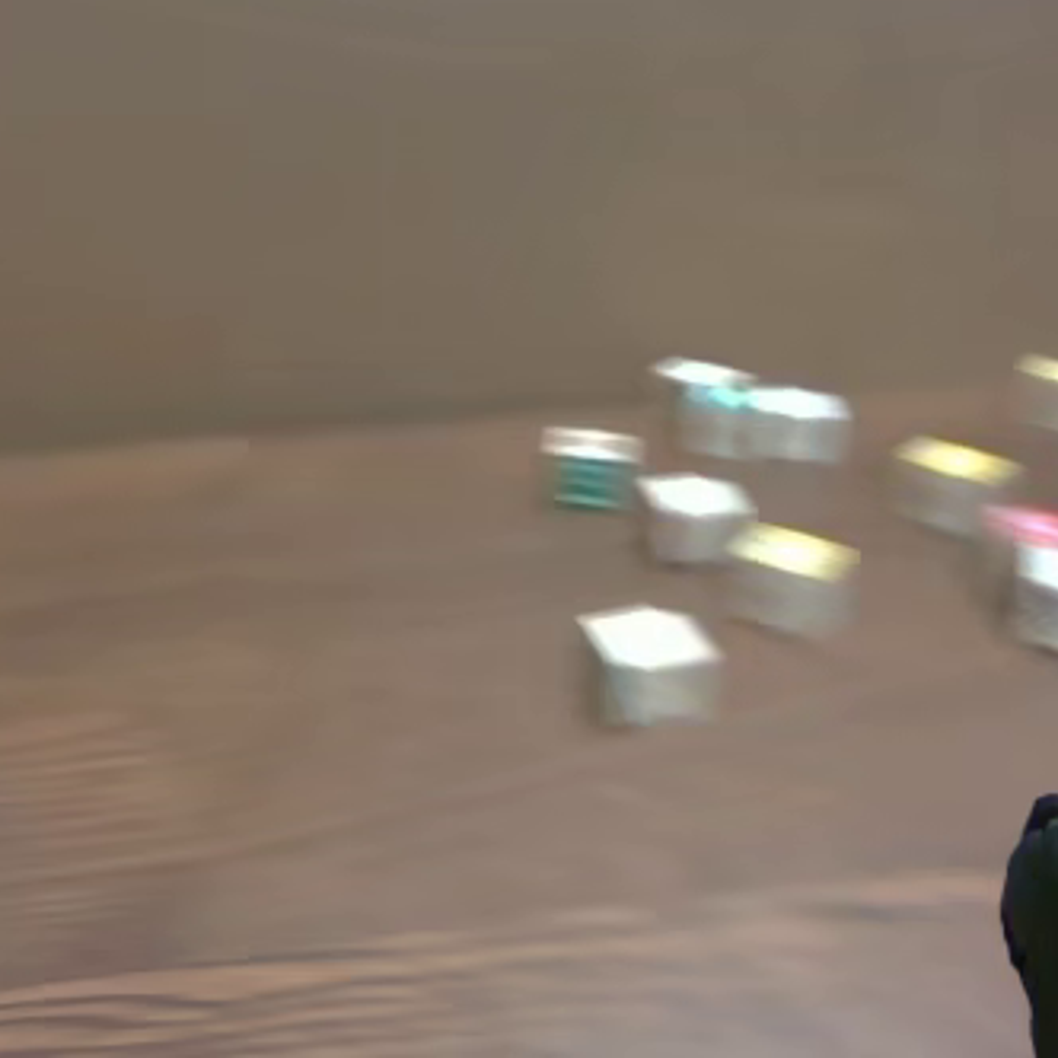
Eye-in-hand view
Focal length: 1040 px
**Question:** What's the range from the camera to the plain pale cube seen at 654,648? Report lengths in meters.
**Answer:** ~0.370 meters

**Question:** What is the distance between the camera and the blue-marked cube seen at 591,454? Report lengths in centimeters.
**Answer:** ~51.1 centimeters

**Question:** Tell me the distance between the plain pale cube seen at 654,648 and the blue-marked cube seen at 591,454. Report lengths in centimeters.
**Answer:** ~16.0 centimeters

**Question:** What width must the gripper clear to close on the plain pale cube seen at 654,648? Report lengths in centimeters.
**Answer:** ~4.2 centimeters

